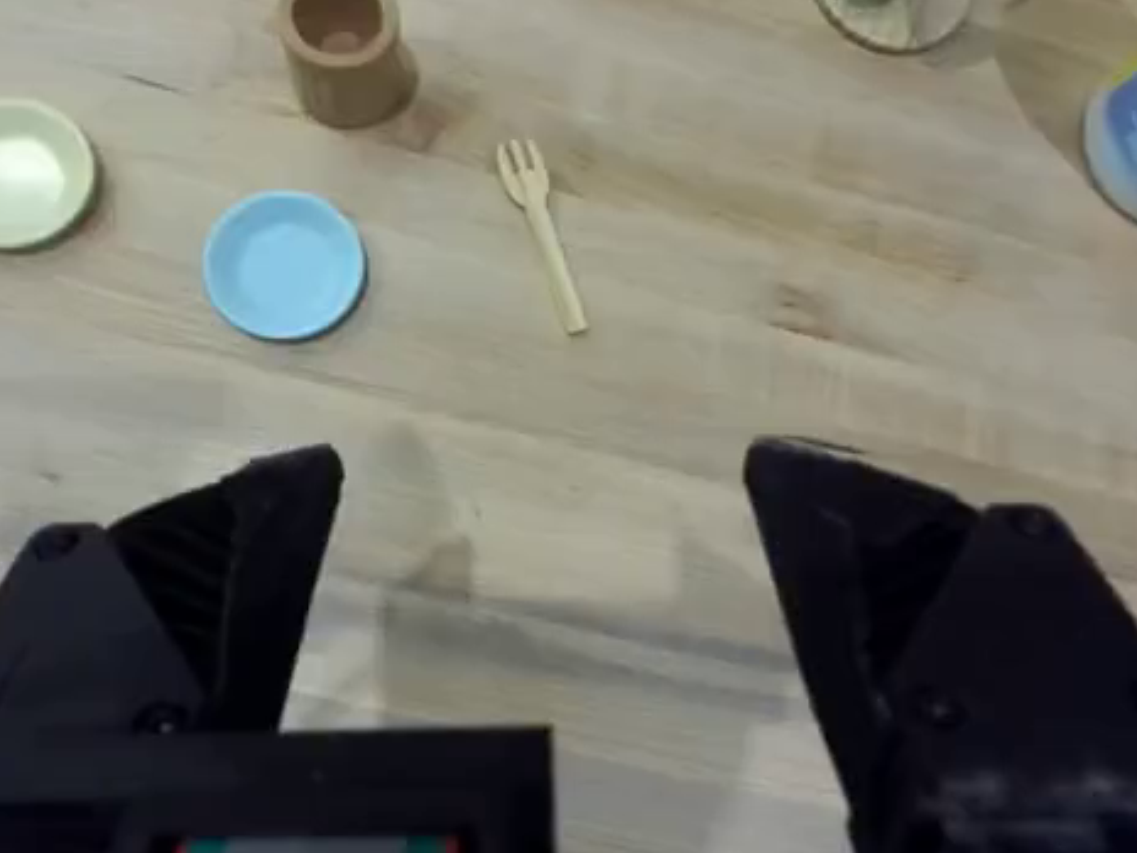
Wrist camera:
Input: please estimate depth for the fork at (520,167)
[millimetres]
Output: about 484 mm
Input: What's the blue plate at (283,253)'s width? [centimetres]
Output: about 7.8 cm
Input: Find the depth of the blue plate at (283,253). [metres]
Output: about 0.458 m
